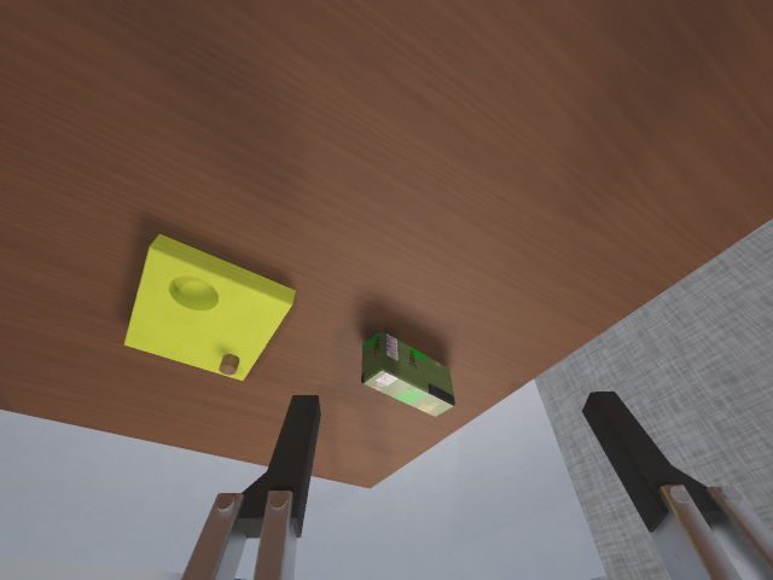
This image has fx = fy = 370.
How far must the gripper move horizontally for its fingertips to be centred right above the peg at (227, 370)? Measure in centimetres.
11cm

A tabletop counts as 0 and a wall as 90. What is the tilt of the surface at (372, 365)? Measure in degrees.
89 deg

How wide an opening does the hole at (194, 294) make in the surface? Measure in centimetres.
2cm

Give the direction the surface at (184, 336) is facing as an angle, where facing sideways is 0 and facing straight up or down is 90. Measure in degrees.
90 deg

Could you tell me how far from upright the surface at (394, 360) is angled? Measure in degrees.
0 deg

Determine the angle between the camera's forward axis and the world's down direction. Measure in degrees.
42 deg

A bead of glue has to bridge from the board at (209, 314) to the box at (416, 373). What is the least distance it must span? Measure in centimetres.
5cm

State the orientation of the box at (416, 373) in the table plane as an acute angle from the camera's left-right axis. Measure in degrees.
41 deg

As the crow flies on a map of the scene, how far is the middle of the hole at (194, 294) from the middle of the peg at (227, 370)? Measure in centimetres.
5cm

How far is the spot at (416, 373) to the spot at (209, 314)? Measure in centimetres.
10cm

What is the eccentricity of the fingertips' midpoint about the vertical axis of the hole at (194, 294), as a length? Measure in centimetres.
11cm

